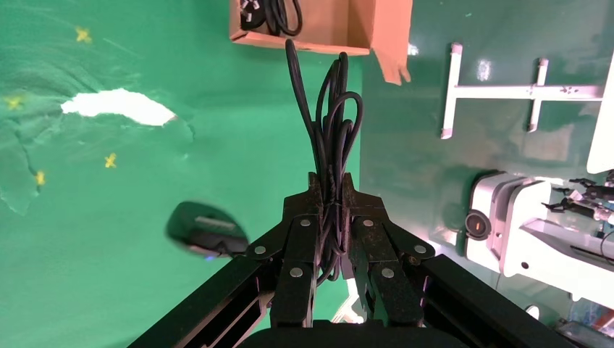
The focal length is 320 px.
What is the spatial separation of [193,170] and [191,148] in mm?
27

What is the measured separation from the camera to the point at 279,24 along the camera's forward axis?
0.379 meters

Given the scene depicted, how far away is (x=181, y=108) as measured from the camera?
0.362m

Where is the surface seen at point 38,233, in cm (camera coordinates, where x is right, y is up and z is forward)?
(-27.6, -5.8, 32.0)

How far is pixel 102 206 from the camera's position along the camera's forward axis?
0.343m

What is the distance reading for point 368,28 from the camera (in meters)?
0.436

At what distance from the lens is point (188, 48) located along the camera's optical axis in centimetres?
35.2

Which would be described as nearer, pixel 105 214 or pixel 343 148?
pixel 343 148

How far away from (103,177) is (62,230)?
6.9cm

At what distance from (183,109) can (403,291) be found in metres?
0.346

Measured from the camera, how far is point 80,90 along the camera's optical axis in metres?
0.311

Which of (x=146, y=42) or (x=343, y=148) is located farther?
(x=146, y=42)

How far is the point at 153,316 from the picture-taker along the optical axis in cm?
39.8

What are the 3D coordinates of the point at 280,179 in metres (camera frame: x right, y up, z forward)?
(-0.041, -0.003, 0.450)

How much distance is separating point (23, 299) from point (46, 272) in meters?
0.033

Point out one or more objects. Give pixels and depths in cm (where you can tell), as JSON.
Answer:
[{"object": "box", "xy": [361, 22], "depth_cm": 43.9}, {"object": "cord", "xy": [275, 15]}, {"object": "black mouse", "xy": [206, 230], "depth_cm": 41.0}]

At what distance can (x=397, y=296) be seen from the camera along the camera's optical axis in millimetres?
80

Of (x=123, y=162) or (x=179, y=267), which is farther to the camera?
(x=179, y=267)
